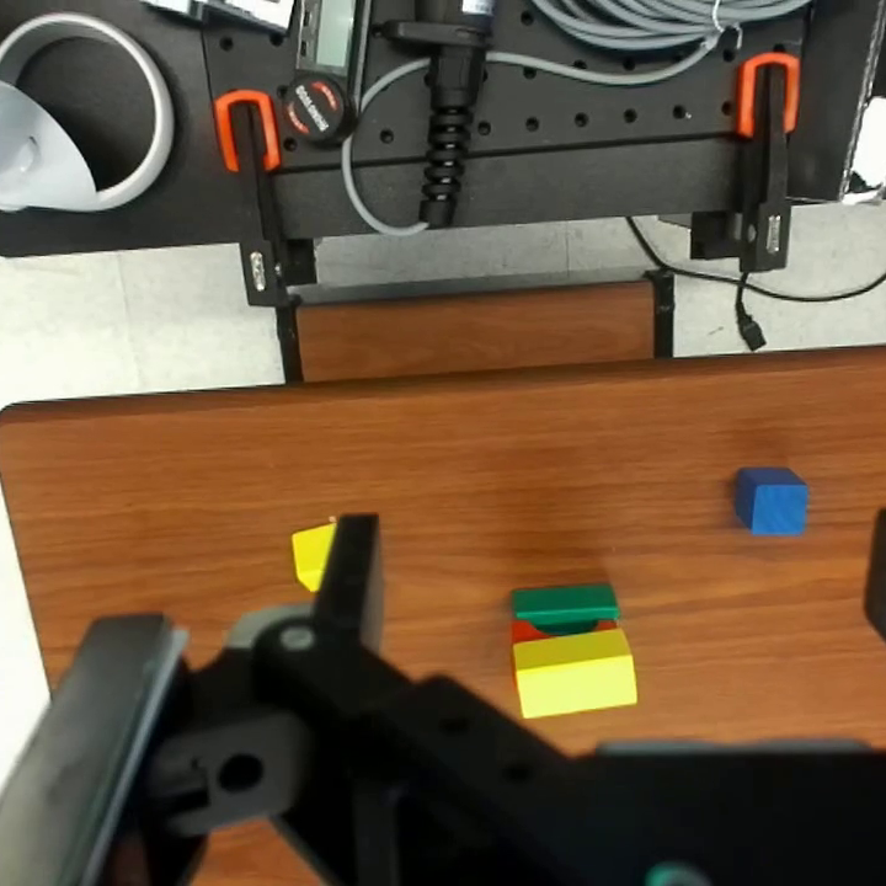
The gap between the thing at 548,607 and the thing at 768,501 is 9 cm.
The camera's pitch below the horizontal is 73 degrees.
